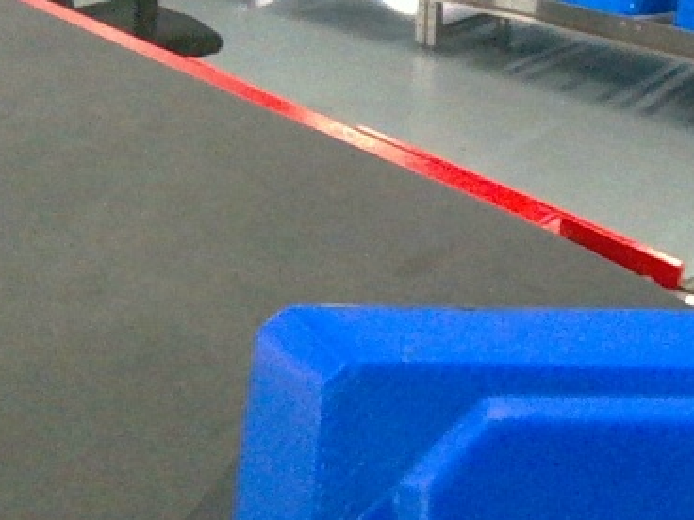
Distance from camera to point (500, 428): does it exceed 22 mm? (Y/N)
Y.
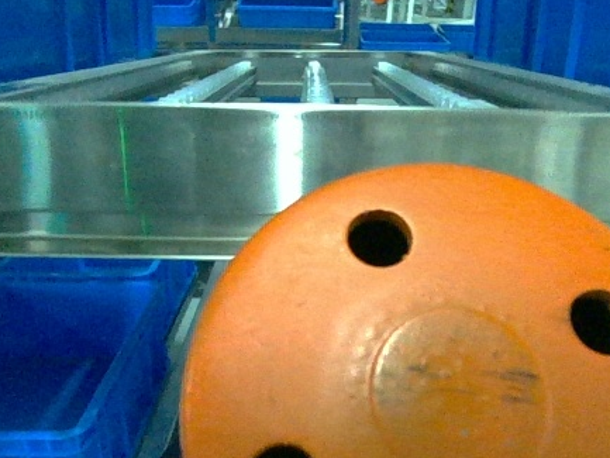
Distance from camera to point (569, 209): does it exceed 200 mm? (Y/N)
N.
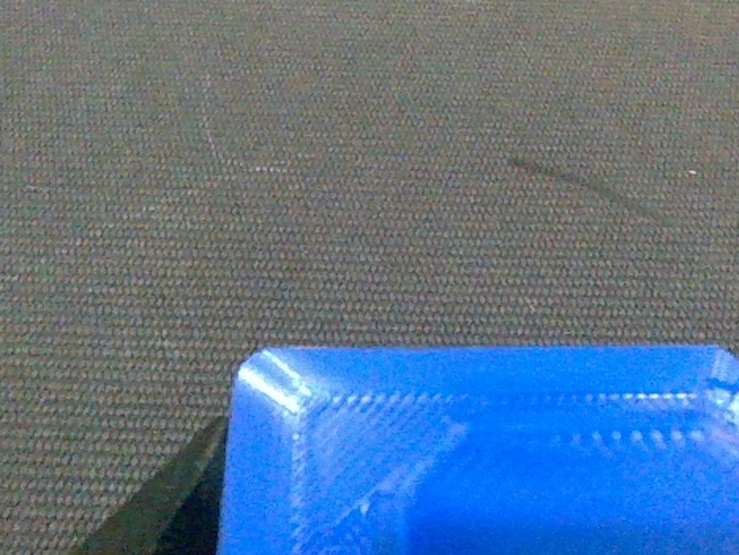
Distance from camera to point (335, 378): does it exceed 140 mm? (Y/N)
N.
